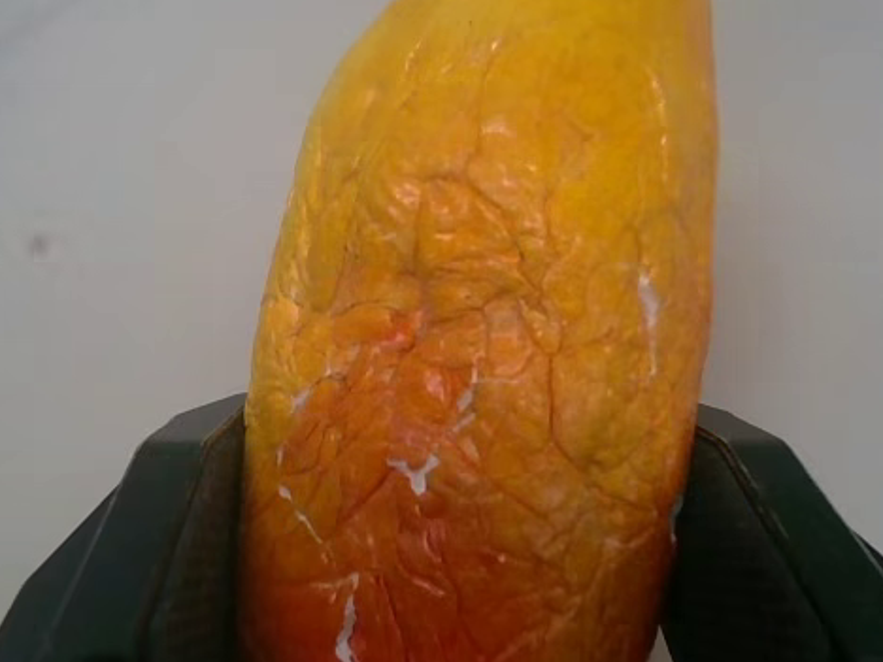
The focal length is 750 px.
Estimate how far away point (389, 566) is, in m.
0.066
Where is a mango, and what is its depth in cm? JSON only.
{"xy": [480, 372], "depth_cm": 6.6}
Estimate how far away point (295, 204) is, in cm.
8.4
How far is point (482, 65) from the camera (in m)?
0.072
